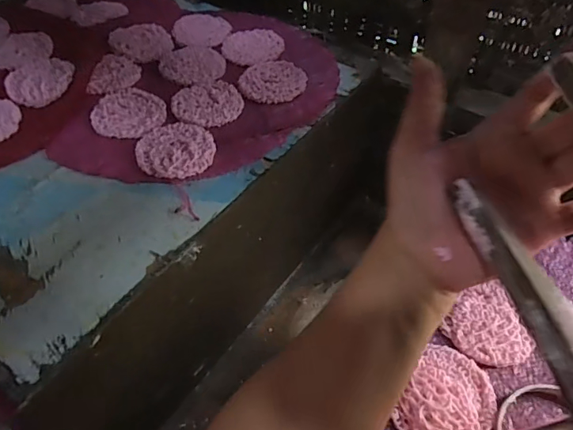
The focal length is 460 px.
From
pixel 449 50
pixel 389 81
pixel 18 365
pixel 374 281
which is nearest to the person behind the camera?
pixel 374 281

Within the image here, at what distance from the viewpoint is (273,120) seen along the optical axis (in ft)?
1.690

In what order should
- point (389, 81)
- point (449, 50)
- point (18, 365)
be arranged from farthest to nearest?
1. point (389, 81)
2. point (449, 50)
3. point (18, 365)

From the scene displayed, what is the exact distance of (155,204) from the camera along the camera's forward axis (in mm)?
434

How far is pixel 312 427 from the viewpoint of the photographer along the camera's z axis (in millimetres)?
228

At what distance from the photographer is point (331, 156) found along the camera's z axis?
557 mm

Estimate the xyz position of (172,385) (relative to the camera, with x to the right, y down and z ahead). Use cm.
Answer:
(-12.5, 18.8, 51.4)

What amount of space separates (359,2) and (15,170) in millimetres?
590

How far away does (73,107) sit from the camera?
1.705ft

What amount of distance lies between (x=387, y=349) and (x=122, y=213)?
286 mm

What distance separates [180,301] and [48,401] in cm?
12.9

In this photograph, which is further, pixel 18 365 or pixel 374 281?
pixel 18 365

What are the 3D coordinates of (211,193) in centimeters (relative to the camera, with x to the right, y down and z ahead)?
(-7.1, -2.1, 44.0)

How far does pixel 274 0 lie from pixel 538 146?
728mm

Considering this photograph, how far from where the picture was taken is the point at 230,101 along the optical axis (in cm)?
52.9

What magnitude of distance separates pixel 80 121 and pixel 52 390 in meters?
0.290

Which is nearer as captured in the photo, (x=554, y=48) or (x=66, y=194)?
(x=66, y=194)

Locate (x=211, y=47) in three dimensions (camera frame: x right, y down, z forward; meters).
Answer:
(-0.097, -0.217, 0.601)

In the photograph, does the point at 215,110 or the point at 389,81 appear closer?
the point at 215,110

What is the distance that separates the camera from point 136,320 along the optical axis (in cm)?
38.2

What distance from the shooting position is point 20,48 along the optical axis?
57.3 cm

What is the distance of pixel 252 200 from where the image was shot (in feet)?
1.516

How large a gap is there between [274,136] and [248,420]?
324 millimetres
